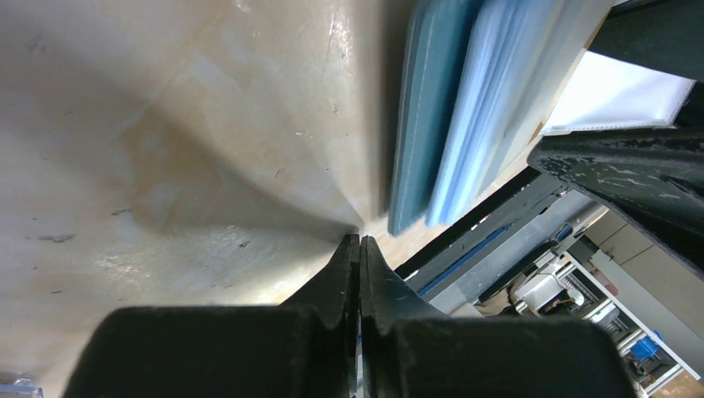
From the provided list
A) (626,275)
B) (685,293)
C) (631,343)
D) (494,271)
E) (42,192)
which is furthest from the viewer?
(626,275)

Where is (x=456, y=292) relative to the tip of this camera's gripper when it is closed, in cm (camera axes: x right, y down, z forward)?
(11.9, 9.4, 28.6)

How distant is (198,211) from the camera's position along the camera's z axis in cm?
8.6

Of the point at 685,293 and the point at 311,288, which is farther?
the point at 685,293

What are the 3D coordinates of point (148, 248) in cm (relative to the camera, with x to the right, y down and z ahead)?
(-5.0, 1.2, 8.5)

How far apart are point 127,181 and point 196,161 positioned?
0.043 feet

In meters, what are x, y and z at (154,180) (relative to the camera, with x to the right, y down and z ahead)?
(-0.041, -0.004, 0.072)

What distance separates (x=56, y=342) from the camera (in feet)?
0.298

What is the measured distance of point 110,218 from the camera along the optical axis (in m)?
0.073

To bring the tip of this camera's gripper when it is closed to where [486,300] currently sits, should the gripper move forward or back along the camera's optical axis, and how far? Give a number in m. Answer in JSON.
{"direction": "forward", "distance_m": 0.541}

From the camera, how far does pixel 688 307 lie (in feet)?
11.526

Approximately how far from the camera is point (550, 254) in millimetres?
740

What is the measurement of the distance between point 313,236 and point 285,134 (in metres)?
0.055

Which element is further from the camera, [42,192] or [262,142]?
[262,142]

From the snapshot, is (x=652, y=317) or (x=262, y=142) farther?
(x=652, y=317)

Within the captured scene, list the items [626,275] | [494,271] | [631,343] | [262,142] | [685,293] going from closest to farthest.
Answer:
[262,142], [494,271], [631,343], [685,293], [626,275]

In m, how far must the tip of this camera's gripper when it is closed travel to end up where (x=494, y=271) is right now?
0.435

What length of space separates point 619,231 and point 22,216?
15.804 ft

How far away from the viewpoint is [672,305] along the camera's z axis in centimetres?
360.9

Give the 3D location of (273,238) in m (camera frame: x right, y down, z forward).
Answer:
(-0.027, 0.013, 0.115)

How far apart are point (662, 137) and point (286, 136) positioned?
0.092 meters

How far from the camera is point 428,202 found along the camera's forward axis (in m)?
0.128

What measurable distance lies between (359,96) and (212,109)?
0.119 ft

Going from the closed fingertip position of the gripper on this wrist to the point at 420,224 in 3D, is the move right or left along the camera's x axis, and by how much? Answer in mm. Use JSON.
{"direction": "right", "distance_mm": 33}

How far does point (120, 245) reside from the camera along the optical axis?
3.13 inches

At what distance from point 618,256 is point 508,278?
4218 millimetres

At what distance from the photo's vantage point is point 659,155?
0.087 meters
